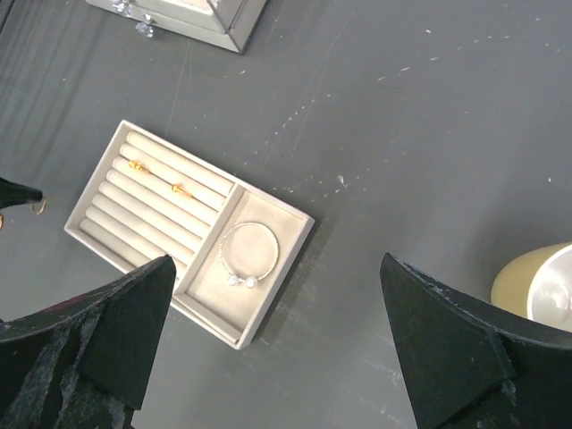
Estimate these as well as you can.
Q1. Suppose the crystal knob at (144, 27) gets nudged to the left in the picture; would it end up more centred?
A1. no

Q2. In the camera image, does the crystal knob fail to be on the gripper's right?
A2. yes

